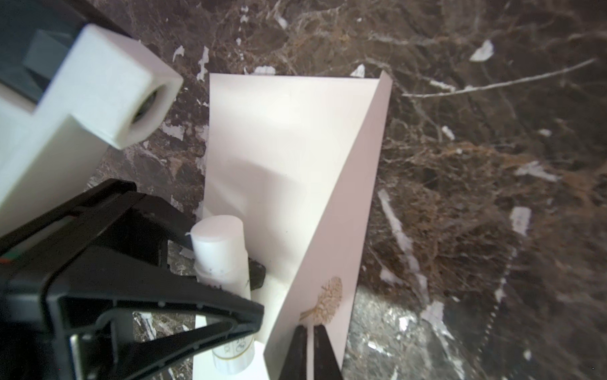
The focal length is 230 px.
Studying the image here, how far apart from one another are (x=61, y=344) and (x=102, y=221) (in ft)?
0.144

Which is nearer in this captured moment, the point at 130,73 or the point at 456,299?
the point at 130,73

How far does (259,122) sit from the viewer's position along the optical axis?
0.138 m

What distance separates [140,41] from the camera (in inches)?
6.83

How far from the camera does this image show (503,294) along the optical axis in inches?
3.86

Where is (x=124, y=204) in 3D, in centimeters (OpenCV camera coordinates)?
(-9.2, 0.7, 11.8)

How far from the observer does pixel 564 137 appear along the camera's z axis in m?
0.087

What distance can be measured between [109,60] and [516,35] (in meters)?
0.148

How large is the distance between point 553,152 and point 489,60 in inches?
1.70

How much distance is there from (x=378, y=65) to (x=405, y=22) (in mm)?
20

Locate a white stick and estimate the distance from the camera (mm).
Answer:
[218,254], 104 mm

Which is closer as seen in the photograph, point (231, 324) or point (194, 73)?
point (231, 324)

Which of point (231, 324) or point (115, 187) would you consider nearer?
point (231, 324)

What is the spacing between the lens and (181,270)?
17.6 cm

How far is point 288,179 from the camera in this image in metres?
0.133

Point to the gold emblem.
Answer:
(328, 297)

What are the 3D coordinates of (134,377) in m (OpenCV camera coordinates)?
(-0.075, 0.078, 0.101)

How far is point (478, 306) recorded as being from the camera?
10.2cm

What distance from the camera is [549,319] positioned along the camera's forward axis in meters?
0.093
